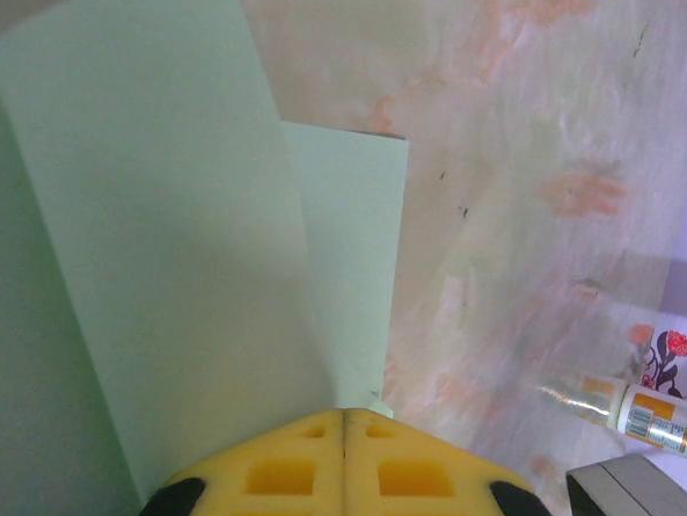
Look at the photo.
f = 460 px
true distance the spot at (31, 249) to the paper at (167, 240): 1.6 cm
distance the spot at (534, 226) to the spot at (679, 97): 28.7 cm
the paper at (167, 240) depth: 6.1 cm
farther target (the spot at (576, 406), the spot at (679, 97)): the spot at (679, 97)
the spot at (147, 489) depth value: 6.6 cm
range to the spot at (379, 235): 9.6 cm
